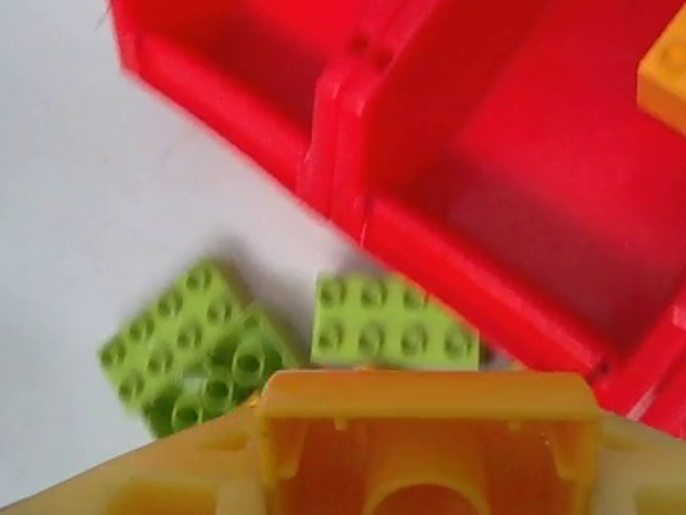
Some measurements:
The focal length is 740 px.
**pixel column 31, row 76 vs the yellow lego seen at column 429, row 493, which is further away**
Between pixel column 31, row 76 and the yellow lego seen at column 429, row 493, the object deeper in the scene is pixel column 31, row 76.

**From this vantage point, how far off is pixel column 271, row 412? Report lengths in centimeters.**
The z-distance from the camera to pixel column 271, row 412 is 6.9 cm.

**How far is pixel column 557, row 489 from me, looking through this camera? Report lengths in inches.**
Seen from the camera, pixel column 557, row 489 lies at a depth of 2.8 in.

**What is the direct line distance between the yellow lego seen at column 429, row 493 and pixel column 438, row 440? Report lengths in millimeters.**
The distance of the yellow lego seen at column 429, row 493 from pixel column 438, row 440 is about 8 mm.

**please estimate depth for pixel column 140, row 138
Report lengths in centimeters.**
In this image, the depth of pixel column 140, row 138 is roughly 34.7 cm.

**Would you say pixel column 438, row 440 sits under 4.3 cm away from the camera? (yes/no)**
no

